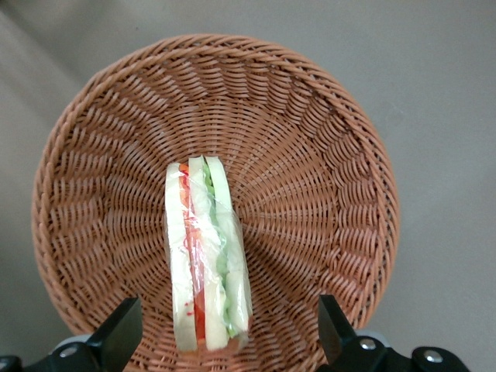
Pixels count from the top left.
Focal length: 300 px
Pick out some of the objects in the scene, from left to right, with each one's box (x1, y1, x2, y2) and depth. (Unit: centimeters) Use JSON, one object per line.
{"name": "brown wicker basket", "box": [33, 35, 399, 371], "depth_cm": 27.4}
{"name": "wrapped sandwich", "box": [165, 157, 253, 353], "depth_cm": 18.6}

